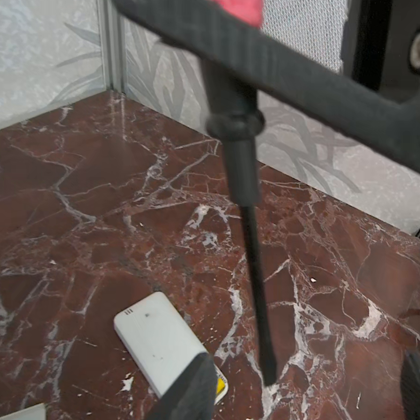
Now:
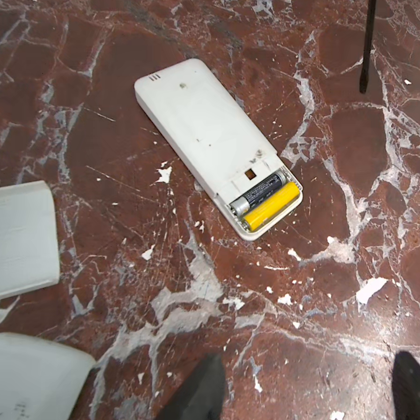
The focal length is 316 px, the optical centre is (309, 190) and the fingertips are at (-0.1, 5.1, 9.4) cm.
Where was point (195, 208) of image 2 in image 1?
[146, 409]
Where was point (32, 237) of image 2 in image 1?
out of view
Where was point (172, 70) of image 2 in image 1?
[141, 304]
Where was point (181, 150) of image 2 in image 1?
[141, 363]
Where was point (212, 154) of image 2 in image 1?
[163, 365]
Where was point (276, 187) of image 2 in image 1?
[208, 383]
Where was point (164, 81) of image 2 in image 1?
[134, 314]
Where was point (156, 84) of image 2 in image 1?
[129, 316]
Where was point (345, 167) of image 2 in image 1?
[262, 357]
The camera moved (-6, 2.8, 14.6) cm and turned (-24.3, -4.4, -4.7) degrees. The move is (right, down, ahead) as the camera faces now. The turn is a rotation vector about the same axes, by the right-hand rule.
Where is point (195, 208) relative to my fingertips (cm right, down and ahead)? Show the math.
Match in image 1: (146, 409)
Lens distortion: small, but non-square pixels can throw off triangulation
Depth by eye ~ 20.8 cm
Right of the camera = (x - centre x) * depth / focal length = (195 - 309) * 20.8 / 316 = -7.5 cm
Down from the camera = (y - centre y) * depth / focal length = (208 - 190) * 20.8 / 316 = 1.2 cm
Offset = (right, down, depth) - fingertips = (-7.5, 1.2, 20.8) - (-0.1, 5.1, 9.4) = (-7.4, -3.9, 11.4) cm
Between the fingers? no
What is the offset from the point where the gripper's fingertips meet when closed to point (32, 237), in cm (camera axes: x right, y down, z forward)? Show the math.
Match in image 1: out of view, so can't triangulate
Depth by eye ~ 16.9 cm
Right of the camera = (x - centre x) * depth / focal length = (32 - 309) * 16.9 / 316 = -14.8 cm
Down from the camera = (y - centre y) * depth / focal length = (237 - 190) * 16.9 / 316 = 2.5 cm
Offset = (right, down, depth) - fingertips = (-14.8, 2.5, 16.9) - (-0.1, 5.1, 9.4) = (-14.7, -2.6, 7.5) cm
Between the fingers? no
